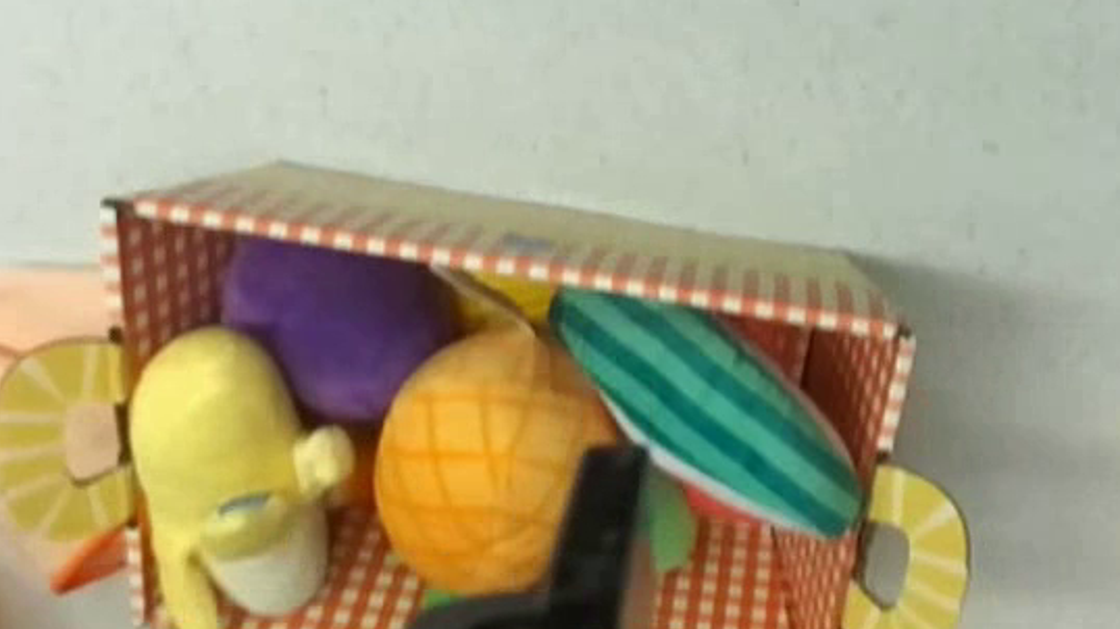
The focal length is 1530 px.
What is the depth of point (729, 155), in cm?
57.9
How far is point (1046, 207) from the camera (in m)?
0.581
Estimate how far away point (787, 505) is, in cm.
50.1
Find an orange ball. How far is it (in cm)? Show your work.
Position in the image: (494, 423)
Edge pixels: (420, 576), (547, 342)
Size in pixels = sqrt((547 - 420)**2 + (576 - 342)**2) = 266 px
Physical size ~ 9.2 cm
Distance = focal length * physical size / size in pixels = 1530 * 9.2 / 266 = 52.9 cm
